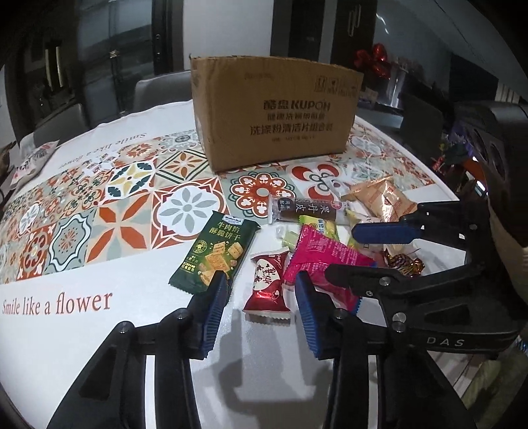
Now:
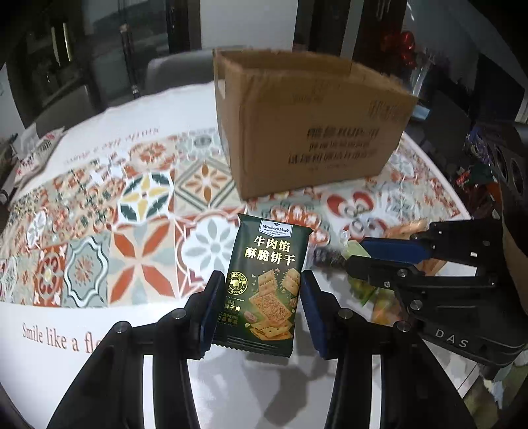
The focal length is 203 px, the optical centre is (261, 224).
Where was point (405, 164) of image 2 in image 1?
[371, 146]
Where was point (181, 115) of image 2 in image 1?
[165, 123]
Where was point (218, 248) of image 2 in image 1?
[190, 207]
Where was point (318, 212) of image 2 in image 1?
[284, 178]
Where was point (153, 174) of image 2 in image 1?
[138, 163]
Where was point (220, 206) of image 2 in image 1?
[194, 179]
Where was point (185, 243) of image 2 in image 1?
[161, 207]
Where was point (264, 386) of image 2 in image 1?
[232, 336]
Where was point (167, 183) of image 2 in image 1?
[149, 168]
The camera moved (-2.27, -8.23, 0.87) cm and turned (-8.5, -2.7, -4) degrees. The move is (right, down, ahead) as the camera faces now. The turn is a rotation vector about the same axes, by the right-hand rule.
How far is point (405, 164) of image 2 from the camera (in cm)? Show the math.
Match in image 1: (371, 146)
Lens distortion: too large to triangulate
Estimated depth ≈ 32.4 cm
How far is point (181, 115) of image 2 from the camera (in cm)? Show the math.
Match in image 1: (165, 123)
Lens distortion: too large to triangulate
Estimated depth ≈ 36.8 cm
